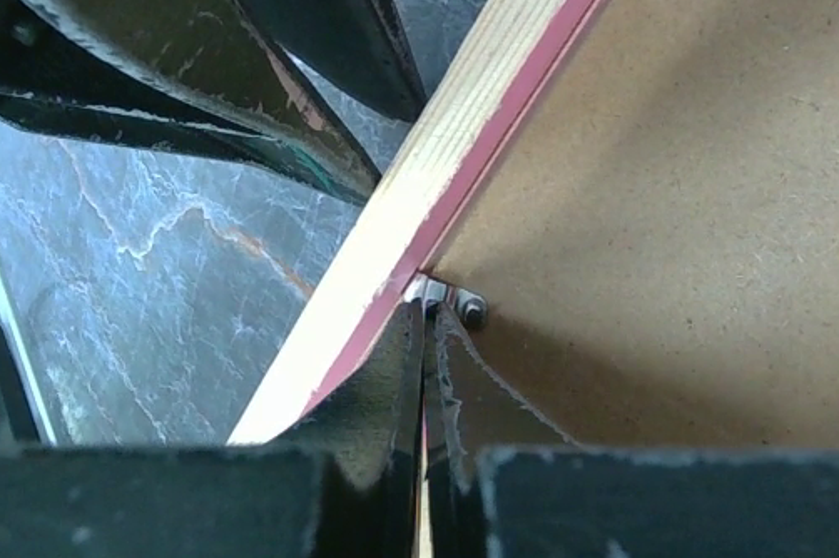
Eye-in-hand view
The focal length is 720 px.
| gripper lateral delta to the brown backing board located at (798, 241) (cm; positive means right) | 5.7 |
